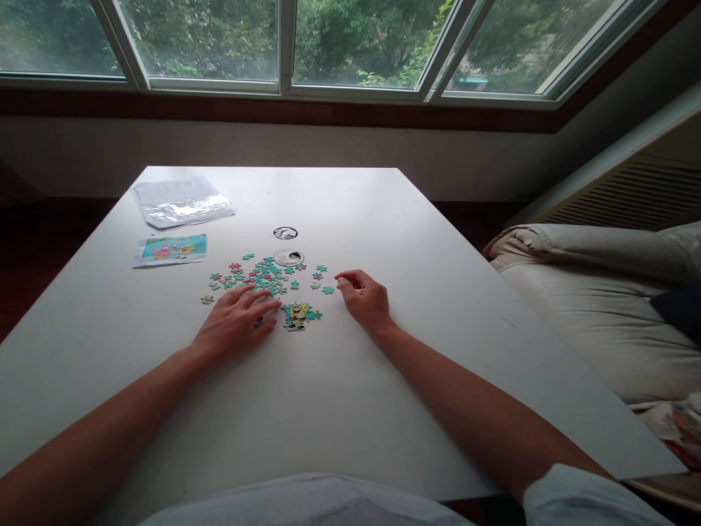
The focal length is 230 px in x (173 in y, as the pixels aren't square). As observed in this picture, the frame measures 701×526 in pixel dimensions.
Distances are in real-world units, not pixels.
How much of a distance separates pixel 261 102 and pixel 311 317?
153.3 centimetres

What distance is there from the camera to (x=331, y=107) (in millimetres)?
1262

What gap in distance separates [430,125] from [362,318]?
1.791m

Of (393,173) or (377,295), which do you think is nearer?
(377,295)

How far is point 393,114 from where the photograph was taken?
1.387 meters

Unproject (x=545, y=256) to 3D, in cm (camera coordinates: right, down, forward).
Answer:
(87.4, -3.9, 135.5)

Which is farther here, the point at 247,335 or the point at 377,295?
the point at 377,295

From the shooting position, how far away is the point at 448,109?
1.454 m

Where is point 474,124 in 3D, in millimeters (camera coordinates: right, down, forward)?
(712, -1115, 1625)

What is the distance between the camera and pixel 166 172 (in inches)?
24.60

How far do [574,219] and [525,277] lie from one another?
0.947 metres

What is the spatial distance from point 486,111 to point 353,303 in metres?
1.813

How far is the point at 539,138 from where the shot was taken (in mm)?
1844

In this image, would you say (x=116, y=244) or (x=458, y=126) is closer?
(x=116, y=244)

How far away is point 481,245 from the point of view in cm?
269.6

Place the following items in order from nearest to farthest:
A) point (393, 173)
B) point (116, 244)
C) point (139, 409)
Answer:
point (139, 409) < point (116, 244) < point (393, 173)

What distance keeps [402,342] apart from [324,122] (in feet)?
5.337

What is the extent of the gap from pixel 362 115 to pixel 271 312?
1.576m

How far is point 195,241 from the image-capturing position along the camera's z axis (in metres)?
0.458

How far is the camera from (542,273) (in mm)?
1369

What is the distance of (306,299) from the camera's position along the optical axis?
1.378 ft

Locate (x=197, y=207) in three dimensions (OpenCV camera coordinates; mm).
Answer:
(-412, -203, 536)

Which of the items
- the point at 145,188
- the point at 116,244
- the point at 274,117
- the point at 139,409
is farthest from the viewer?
the point at 274,117
